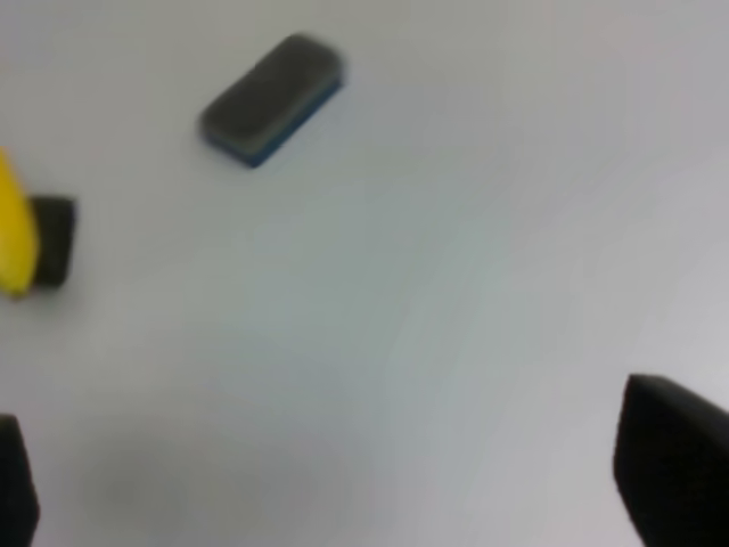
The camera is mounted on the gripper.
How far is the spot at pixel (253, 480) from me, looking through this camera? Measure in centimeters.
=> Roughly 36.9 cm
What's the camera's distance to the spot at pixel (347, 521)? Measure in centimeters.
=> Roughly 35.6 cm
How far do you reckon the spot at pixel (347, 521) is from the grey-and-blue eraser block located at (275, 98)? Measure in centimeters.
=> Roughly 29.1 cm
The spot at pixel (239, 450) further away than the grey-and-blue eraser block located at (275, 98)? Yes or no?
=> No
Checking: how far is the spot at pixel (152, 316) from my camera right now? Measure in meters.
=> Roughly 0.424 m
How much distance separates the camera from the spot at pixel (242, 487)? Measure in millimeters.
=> Roughly 368 mm
